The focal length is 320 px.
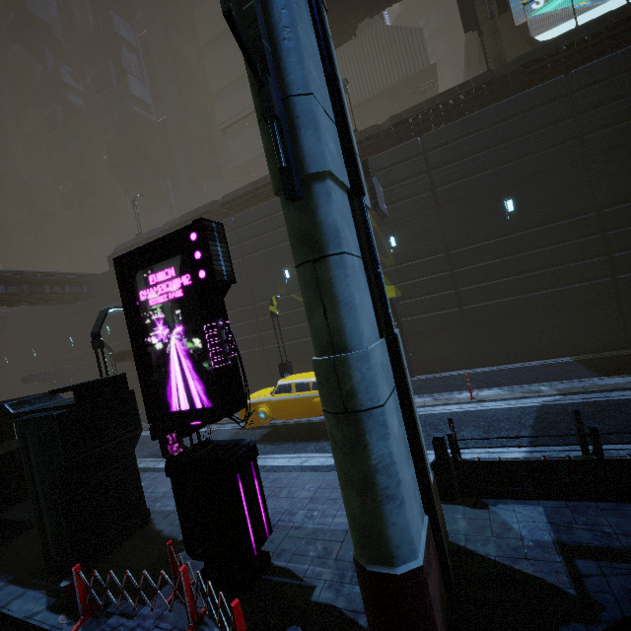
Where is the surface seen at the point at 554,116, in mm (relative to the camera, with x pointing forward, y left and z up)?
(13570, -10284, 8545)

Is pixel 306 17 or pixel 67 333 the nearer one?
pixel 306 17

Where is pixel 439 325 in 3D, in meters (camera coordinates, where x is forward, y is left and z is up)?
(16.11, -6.32, -0.53)

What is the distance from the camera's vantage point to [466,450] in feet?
26.5

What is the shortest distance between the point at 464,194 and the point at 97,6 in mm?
62027

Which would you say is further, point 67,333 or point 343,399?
point 67,333

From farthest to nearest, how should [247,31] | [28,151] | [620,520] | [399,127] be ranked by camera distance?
[28,151], [399,127], [620,520], [247,31]

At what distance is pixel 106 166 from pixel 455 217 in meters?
53.0

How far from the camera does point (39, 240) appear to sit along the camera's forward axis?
49.7 metres

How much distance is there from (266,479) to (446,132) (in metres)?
16.8

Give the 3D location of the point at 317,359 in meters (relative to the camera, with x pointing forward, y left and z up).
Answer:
(3.70, -0.03, -0.51)

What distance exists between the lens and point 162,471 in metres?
11.3

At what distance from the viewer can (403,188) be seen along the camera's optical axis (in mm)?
16281

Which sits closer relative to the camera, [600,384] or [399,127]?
[600,384]

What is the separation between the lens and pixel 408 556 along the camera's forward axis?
137 inches

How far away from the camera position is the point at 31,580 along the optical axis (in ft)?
22.2

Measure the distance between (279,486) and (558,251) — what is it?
14.8 metres

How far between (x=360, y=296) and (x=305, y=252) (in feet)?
2.72

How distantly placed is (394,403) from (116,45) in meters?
58.2

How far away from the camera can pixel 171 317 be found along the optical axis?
18.3 ft

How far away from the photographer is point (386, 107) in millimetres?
30656

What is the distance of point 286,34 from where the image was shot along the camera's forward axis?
11.6ft

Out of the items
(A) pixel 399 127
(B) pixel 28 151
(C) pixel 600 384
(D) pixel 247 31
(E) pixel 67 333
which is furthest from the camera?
(B) pixel 28 151
